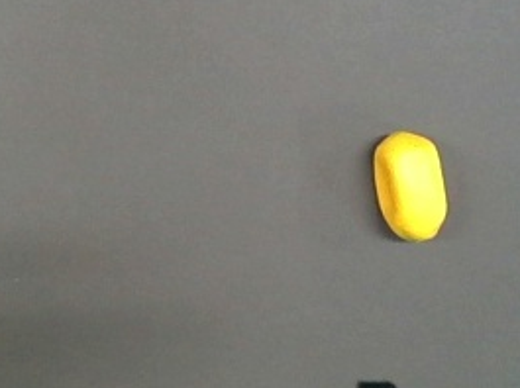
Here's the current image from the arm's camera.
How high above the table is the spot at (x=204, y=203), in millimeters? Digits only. 0
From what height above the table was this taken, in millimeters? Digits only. 571
